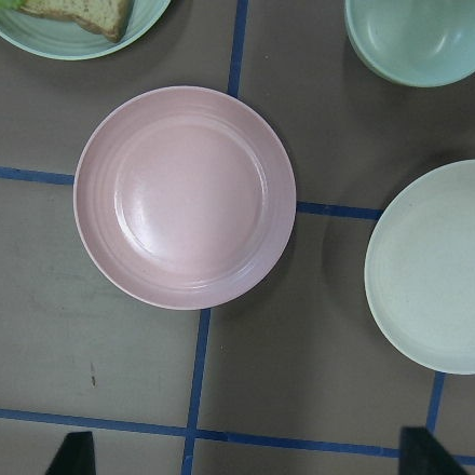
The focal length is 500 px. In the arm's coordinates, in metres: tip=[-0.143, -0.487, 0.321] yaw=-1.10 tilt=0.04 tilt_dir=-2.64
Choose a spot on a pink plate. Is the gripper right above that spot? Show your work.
Pink plate: at (186, 184)
Spot straight below the gripper: (217, 272)
Error right in the picture ≈ -0.029 m
Error up in the picture ≈ 0.084 m
Picture right, in the arm's axes = (cos(yaw), sin(yaw)) = (cos(-1.10), sin(-1.10)) = (0.454, -0.891)
Picture up, in the arm's axes = (-sin(yaw), cos(yaw)) = (0.891, 0.454)
Move = error right × picture right + error up × picture up = -0.029 × (0.454, -0.891) + 0.084 × (0.891, 0.454) = (0.062, 0.064) m
Target = tip + move = (-0.143, -0.487) + (0.062, 0.064) = (-0.081, -0.423) m
Distance to move = √(0.062² + 0.064²) = 0.089 m
Lined up (within 0.02 m)? 0.089 ≥ 0.02, so no
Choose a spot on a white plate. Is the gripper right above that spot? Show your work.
White plate: at (457, 274)
Spot straight below the gripper: (217, 272)
Error right in the picture ≈ 0.231 m
Error up in the picture ≈ -0.004 m
Picture right, in the arm's axes = (cos(yaw), sin(yaw)) = (cos(-1.10), sin(-1.10)) = (0.454, -0.891)
Picture up, in the arm's axes = (-sin(yaw), cos(yaw)) = (0.891, 0.454)
Move = error right × picture right + error up × picture up = 0.231 × (0.454, -0.891) + (-0.004) × (0.891, 0.454) = (0.101, -0.208) m
Target = tip + move = (-0.143, -0.487) + (0.101, -0.208) = (-0.042, -0.695) m
Distance to move = √(0.101² + (-0.208)²) = 0.231 m
Lined up (within 0.02 m)? 0.231 ≥ 0.02, so no
